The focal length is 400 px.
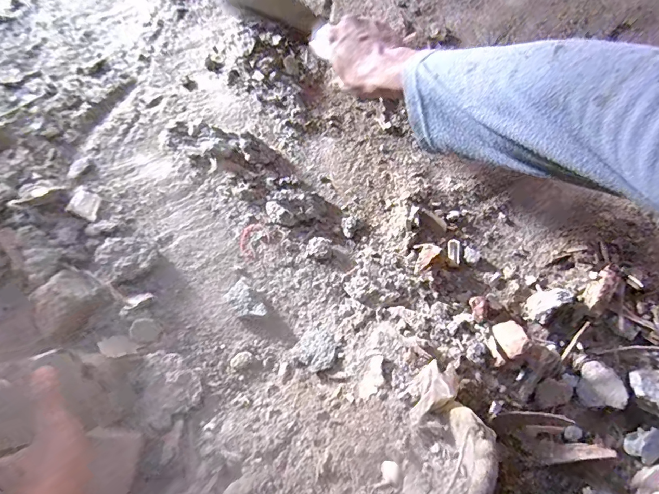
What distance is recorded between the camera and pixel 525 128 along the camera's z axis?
284mm

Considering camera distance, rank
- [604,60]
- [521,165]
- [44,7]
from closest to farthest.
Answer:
[604,60] < [521,165] < [44,7]

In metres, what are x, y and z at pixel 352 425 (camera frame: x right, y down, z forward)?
(0.023, 0.172, 0.387)

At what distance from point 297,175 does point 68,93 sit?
1.148 ft

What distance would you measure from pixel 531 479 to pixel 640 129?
36.8cm

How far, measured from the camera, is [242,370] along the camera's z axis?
0.457 meters

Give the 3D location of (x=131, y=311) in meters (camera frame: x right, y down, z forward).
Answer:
(-0.220, 0.073, 0.473)

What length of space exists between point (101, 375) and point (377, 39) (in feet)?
1.483

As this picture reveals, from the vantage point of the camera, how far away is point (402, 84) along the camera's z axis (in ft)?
1.262

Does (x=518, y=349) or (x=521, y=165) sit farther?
(x=518, y=349)

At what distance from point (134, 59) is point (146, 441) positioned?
0.515 metres

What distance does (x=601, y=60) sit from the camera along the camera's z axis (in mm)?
237

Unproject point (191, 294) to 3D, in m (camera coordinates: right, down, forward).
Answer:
(-0.163, 0.057, 0.497)

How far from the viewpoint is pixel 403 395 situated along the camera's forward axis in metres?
0.378

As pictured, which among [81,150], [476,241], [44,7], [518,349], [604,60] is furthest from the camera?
[44,7]

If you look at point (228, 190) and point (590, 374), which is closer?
point (590, 374)

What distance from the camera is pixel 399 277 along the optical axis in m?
0.473

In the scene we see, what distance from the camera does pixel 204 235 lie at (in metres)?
0.519

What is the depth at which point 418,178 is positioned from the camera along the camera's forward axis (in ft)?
1.689

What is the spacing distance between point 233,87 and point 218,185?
0.155 metres

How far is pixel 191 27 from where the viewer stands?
62.4 centimetres

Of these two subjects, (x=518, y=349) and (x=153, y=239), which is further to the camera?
(x=153, y=239)

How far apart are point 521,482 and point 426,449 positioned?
0.140 m
